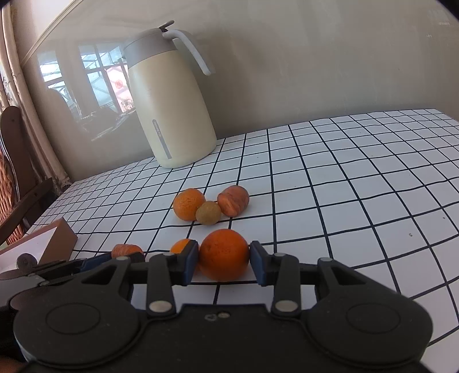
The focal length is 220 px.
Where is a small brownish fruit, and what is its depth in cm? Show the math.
Pixel: (209, 213)
Endpoints: (196, 213), (221, 213)
Apparent span = 221 - 196 = 25 px
Actual span: about 2.6 cm
Depth = focal length * actual span / apparent span = 220 * 2.6 / 25 = 22.9 cm
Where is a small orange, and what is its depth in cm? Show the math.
Pixel: (187, 202)
Endpoints: (180, 218), (195, 189)
Apparent span = sqrt((195 - 180)^2 + (218 - 189)^2) = 33 px
Actual span: about 3.8 cm
Depth = focal length * actual span / apparent span = 220 * 3.8 / 33 = 25.3 cm
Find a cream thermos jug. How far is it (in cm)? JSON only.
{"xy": [171, 109], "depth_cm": 33.7}
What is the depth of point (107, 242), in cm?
26.2
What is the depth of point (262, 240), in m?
0.191
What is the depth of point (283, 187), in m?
0.250
